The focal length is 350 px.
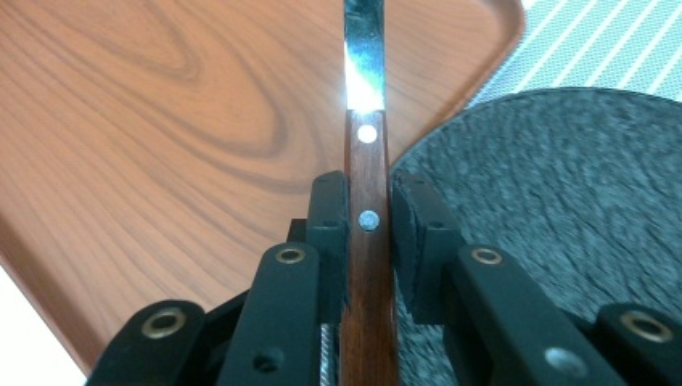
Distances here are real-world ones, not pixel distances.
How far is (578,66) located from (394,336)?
0.583ft

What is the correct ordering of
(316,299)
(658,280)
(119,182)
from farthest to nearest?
(119,182), (658,280), (316,299)

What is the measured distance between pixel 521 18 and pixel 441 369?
0.170 meters

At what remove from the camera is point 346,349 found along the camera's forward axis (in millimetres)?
86

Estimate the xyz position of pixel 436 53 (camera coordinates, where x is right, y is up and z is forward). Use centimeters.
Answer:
(5.1, 7.4, 18.4)

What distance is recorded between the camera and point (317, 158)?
16.8 centimetres

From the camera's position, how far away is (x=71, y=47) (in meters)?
0.198

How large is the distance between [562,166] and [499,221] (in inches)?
1.45

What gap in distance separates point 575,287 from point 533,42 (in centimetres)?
13.0

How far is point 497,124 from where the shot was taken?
0.149m

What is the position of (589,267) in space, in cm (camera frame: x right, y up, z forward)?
(10.0, -3.0, 13.9)

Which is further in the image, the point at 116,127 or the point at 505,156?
the point at 116,127

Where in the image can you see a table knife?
(369,242)

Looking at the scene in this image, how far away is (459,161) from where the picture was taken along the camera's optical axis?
0.480 feet

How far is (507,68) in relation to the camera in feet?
0.601

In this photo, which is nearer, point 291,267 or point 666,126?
point 291,267

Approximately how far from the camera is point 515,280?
6.5 centimetres

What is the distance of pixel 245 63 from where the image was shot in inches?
7.44
